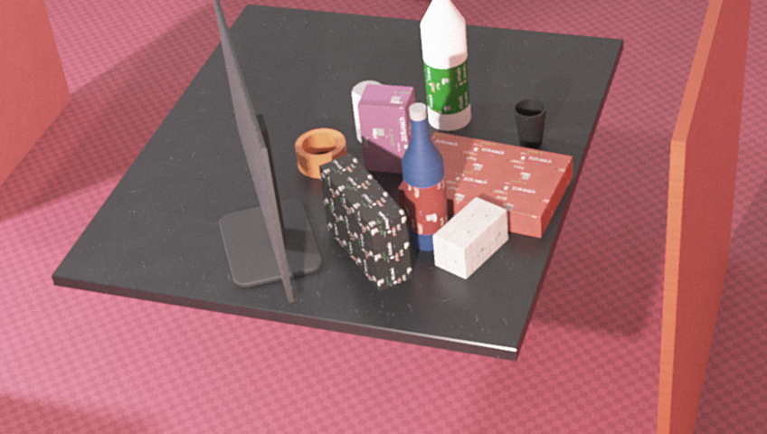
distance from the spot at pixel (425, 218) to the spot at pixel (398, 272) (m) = 0.11
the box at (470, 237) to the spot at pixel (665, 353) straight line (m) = 0.43
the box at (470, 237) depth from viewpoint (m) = 2.57
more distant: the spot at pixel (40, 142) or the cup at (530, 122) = spot at pixel (40, 142)
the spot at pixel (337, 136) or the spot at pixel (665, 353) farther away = spot at pixel (337, 136)
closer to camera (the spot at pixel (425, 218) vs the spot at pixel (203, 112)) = spot at pixel (425, 218)
